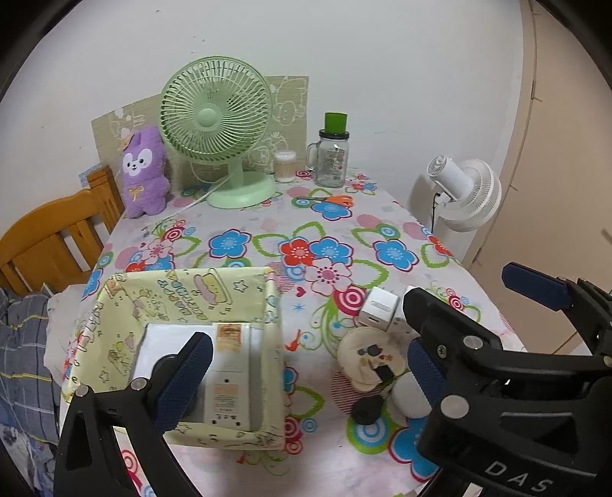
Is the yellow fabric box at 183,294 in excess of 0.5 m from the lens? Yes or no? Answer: No
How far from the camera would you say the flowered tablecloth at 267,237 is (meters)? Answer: ~0.412 m
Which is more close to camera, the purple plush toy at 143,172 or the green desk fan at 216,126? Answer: The green desk fan
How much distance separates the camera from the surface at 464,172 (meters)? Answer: ~0.624 m
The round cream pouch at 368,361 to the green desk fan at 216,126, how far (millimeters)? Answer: ~414 mm
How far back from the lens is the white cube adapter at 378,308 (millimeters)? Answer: ~277 mm
